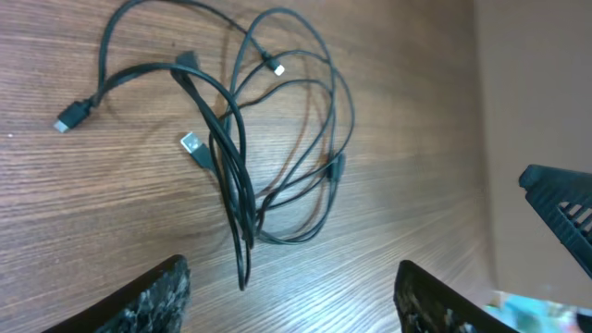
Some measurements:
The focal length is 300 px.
Figure out the depth difference between the point at (284, 226) and the closer point at (196, 160)
Answer in cm. Just the number.
6.2

Which lies at the greater depth: the point at (357, 60) or the point at (402, 104)?
point at (402, 104)

Compared with the point at (421, 239), is the point at (404, 303) closer to the camera? Answer yes or no.
Yes

Please tell me the depth of the point at (415, 78) as seen from the camera. Answer in cm. Just the number.
51.9

Measure how far the point at (196, 160) and the point at (402, 104) are from each other. Answer in cm. Just the number.
36.2

how far away is the point at (284, 226) from the point at (357, 60)
Answer in cm. Just the number.
24.5

